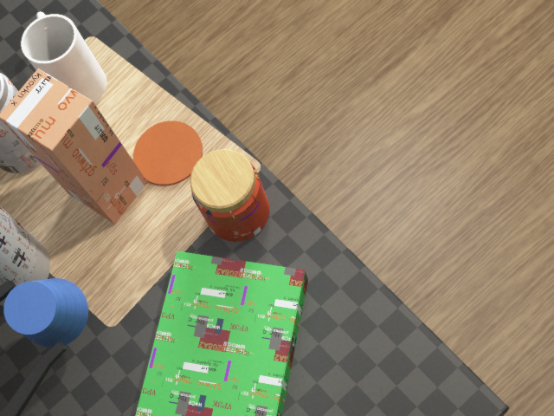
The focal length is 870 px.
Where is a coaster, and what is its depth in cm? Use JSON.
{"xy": [168, 152], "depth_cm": 105.2}
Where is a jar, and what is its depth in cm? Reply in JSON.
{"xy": [229, 195], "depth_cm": 91.1}
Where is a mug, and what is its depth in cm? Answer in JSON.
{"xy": [72, 64], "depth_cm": 101.9}
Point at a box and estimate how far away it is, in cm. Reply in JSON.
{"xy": [74, 145], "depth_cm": 87.6}
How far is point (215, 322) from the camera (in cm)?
92.8
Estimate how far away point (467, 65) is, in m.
2.107
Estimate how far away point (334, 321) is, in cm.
94.7
